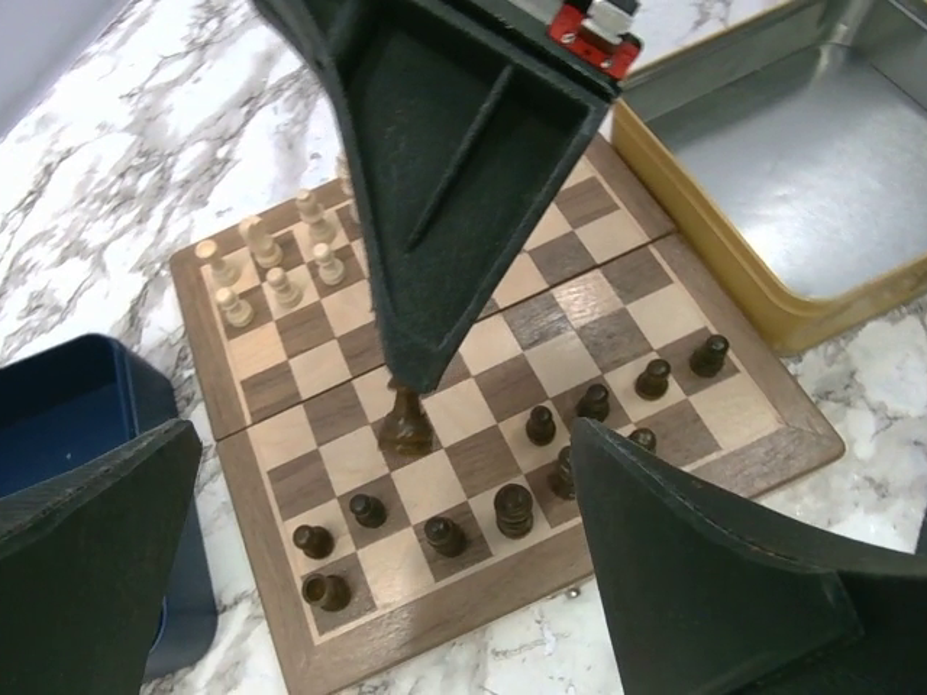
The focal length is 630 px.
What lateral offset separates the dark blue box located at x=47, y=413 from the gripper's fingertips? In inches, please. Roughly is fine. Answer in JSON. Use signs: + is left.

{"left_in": 9}

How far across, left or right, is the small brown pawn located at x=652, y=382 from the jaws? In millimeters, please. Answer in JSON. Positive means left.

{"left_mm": -126}

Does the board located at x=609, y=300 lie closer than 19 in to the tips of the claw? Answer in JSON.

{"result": true}

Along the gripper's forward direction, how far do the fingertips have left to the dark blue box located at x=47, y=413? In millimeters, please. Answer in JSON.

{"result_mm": 154}

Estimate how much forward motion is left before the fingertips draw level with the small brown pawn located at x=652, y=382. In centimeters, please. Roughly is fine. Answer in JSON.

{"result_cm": 11}

